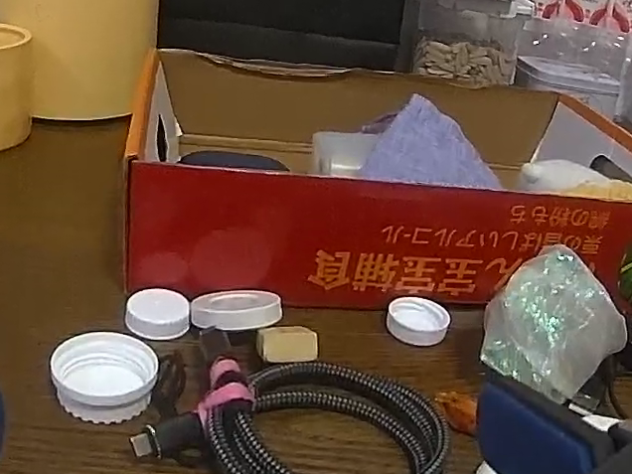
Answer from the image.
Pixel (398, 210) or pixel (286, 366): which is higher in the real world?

Pixel (398, 210)

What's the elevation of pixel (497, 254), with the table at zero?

0.04 metres

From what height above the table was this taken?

0.19 metres

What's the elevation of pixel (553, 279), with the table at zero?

0.06 metres

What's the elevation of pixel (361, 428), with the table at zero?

0.00 metres

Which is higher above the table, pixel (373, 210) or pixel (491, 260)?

Pixel (373, 210)

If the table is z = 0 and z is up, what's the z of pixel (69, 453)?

0.00 metres

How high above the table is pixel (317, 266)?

0.03 metres

